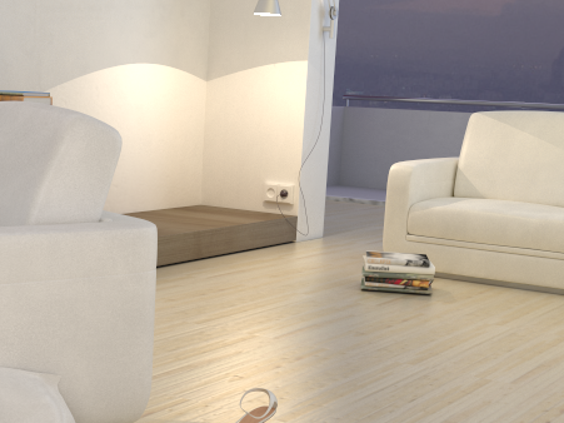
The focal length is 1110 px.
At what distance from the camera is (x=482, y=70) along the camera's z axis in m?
13.6

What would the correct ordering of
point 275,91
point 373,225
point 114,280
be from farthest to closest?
point 373,225
point 275,91
point 114,280

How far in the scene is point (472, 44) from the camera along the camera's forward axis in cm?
1349

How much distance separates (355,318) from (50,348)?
7.42ft

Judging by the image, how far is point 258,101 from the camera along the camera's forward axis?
22.6ft

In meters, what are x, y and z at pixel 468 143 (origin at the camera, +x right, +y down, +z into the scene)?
(1.02, -0.37, 6.31)

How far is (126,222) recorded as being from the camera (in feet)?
9.00

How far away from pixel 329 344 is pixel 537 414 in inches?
37.4

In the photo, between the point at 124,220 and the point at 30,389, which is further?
the point at 124,220

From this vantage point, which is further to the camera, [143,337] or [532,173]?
[532,173]

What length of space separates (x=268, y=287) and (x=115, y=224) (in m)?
2.60

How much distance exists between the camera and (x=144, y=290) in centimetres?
271

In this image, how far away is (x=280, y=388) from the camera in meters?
3.46

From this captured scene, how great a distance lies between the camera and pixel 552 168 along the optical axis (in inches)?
238

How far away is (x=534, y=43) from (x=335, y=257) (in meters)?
8.08

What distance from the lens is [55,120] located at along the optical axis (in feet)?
8.93

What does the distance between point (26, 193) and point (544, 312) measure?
2999 millimetres

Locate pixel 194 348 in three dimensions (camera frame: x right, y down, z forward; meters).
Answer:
(-0.31, 0.49, 3.91)

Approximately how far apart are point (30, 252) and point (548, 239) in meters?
3.53

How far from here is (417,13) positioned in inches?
525

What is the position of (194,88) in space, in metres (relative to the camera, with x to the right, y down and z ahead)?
(-0.55, -0.77, 6.96)

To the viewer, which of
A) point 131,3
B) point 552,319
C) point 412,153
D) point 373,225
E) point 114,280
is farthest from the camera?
point 412,153

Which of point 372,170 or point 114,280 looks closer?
point 114,280
